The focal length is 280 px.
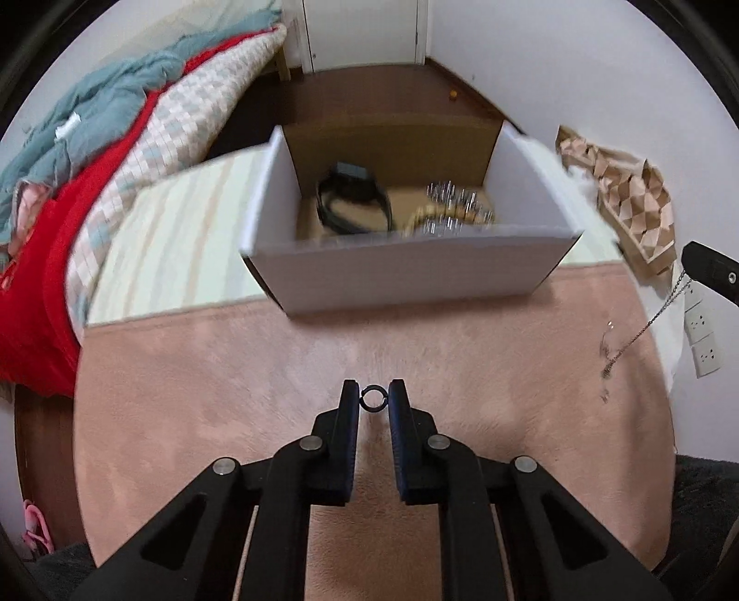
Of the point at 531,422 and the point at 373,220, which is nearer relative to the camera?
the point at 531,422

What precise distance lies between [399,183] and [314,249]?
0.14 metres

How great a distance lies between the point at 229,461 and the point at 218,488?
0.01 m

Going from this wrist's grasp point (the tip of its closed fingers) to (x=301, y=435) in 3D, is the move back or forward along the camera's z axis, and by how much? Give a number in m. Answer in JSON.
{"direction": "forward", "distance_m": 0.023}

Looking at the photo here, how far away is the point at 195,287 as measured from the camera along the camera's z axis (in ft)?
0.65

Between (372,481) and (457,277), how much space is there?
128 millimetres

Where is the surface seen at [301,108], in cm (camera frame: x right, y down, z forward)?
(-37.5, -109.4, 118.8)

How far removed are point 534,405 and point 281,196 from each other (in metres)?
0.22

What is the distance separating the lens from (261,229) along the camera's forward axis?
0.14 metres

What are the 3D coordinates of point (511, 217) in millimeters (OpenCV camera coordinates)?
(111, -76, 196)

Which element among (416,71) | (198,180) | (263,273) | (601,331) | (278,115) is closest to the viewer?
(263,273)

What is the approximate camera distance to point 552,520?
0.04m

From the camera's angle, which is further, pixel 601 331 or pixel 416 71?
pixel 416 71

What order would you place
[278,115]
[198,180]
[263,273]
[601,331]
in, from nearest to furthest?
[263,273] < [601,331] < [198,180] < [278,115]

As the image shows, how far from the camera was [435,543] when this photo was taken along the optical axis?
12.2cm

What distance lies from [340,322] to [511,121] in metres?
1.40

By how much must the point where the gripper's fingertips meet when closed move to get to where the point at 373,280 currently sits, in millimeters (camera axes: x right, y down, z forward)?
(1, -53, 24)

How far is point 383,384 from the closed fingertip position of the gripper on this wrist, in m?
0.04

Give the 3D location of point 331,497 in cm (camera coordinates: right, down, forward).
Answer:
(-1.0, 4.7, 6.1)

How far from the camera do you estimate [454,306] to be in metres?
0.19

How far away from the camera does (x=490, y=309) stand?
185 millimetres

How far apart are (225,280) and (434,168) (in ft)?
0.64

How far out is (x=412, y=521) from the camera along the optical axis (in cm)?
12.9

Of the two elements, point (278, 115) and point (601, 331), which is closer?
point (601, 331)

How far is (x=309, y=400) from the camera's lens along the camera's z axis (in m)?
0.16

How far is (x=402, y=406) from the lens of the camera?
3.83 inches

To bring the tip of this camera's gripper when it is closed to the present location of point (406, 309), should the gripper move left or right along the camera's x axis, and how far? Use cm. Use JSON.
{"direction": "right", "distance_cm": 2.3}
